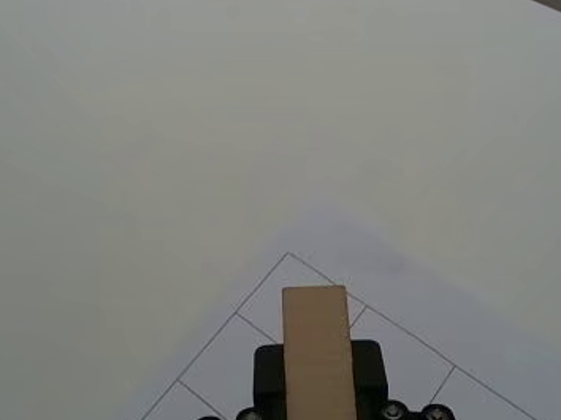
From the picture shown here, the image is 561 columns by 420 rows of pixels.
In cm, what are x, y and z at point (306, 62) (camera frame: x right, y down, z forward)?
(1.3, -7.0, 29.7)

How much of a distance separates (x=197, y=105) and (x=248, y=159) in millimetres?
39

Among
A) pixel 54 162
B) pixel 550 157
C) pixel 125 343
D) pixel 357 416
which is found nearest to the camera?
pixel 357 416

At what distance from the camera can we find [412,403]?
8.62 inches

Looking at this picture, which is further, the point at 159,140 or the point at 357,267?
the point at 159,140

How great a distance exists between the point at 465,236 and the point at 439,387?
0.061 meters

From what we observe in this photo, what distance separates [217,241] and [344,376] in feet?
0.356

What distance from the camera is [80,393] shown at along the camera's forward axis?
229mm

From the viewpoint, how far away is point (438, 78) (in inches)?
11.23

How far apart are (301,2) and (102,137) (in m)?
0.121

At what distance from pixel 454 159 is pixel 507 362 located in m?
0.087

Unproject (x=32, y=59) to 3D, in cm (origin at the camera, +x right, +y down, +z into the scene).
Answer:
(-12.4, -7.6, 31.5)

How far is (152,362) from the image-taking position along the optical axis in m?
0.233

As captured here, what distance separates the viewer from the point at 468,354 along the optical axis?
0.226 m

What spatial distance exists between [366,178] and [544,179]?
7.3 centimetres

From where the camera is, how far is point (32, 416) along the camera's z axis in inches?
8.91

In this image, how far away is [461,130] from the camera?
270mm

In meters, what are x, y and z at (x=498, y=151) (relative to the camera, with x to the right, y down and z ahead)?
(0.093, -0.025, 0.264)

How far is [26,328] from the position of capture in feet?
0.799

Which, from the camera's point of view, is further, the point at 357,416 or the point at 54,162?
the point at 54,162

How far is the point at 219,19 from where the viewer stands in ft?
1.037

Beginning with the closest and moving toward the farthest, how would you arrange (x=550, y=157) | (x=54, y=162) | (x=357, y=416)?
(x=357, y=416) < (x=550, y=157) < (x=54, y=162)

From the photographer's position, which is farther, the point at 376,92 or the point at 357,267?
the point at 376,92
